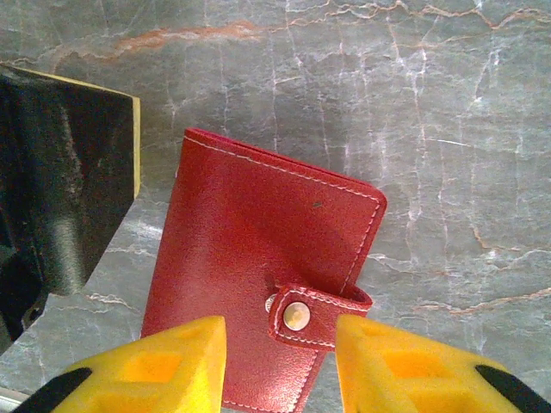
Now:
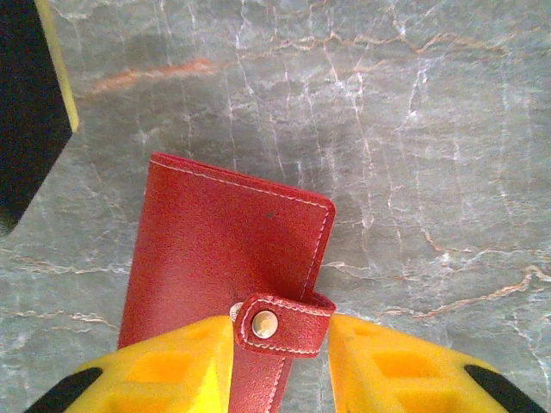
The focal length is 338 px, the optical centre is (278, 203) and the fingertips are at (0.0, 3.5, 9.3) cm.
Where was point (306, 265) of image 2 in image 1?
[350, 258]
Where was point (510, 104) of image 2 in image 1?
out of view
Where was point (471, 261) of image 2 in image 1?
[517, 259]
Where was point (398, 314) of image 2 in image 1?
[434, 309]
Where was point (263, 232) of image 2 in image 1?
[306, 222]
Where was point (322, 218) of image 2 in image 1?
[372, 211]
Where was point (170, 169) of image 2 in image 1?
[208, 149]
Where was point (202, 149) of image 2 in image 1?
[240, 125]
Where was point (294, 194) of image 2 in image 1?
[344, 183]
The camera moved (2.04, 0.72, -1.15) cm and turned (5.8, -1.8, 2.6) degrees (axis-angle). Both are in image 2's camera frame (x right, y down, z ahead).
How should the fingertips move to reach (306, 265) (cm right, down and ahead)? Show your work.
In image 1: (350, 258)
Lens distortion: small
Without the rotation = (350, 258) rotated by (-5.8, 1.8, -2.6) degrees = (366, 291)
Shift in x = 366 - 306 = 60 px
Pixels from centre = 366 - 278 = 88 px
Depth = (focal length × move right - pixels from centre × move ahead) / shift = (338 × 2.04 - 88 × (-1.15)) / 60 = (689.52 - (-101.2)) / 60 = 790.72 / 60 = 13.2 cm
Right of the camera = (x - centre x) × depth / focal length = (306 - 278) × 13.2 / 338 = 1.1 cm
Down from the camera = (y - centre y) × depth / focal length = (265 - 203) × 13.2 / 338 = 2.4 cm
Offset = (right, down, depth) - fingertips = (1.1, 2.4, 13.2) - (0.0, 3.5, 9.3) = (1.1, -1.1, 3.9) cm
If I closed now, would that point be between the fingertips? no
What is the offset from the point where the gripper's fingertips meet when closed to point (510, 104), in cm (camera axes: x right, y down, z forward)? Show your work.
In image 1: out of view, so can't triangulate
Estimated depth ≈ 12.7 cm
Right of the camera = (x - centre x) × depth / focal length = (510 - 278) × 12.7 / 338 = 8.7 cm
Down from the camera = (y - centre y) × depth / focal length = (104 - 203) × 12.7 / 338 = -3.7 cm
Offset = (right, down, depth) - fingertips = (8.7, -3.7, 12.7) - (0.0, 3.5, 9.3) = (8.7, -7.2, 3.4) cm
If I closed now, would that point be between the fingertips? no
